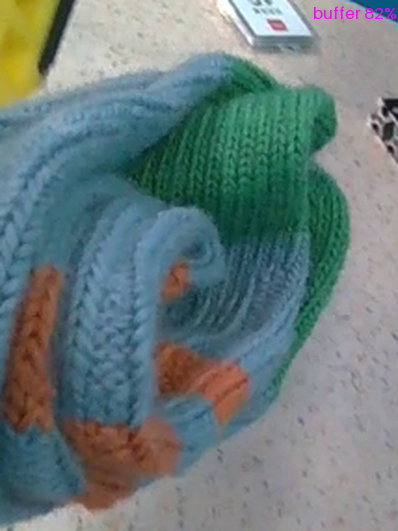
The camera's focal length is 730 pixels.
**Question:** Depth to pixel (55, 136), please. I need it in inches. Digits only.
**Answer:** 2.6

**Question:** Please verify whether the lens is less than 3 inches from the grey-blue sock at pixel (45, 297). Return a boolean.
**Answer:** True

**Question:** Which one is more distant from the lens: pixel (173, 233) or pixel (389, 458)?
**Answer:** pixel (389, 458)

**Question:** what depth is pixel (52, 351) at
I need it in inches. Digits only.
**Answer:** 2.4

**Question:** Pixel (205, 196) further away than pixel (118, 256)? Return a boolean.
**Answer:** True

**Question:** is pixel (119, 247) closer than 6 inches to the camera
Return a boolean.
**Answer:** True

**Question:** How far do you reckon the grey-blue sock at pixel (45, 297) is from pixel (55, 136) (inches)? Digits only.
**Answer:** 0.6

